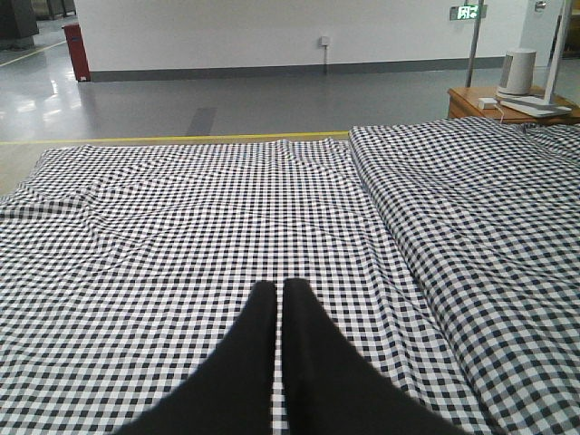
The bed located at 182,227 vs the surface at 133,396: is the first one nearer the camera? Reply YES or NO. NO.
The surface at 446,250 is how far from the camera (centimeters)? Around 79.8 centimeters.
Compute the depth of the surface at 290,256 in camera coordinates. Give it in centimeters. Around 92.4 centimeters.
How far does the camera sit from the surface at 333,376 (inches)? Around 2.9 inches.
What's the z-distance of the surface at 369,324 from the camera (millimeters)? Around 743 millimeters.
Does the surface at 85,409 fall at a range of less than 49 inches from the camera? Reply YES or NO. YES.
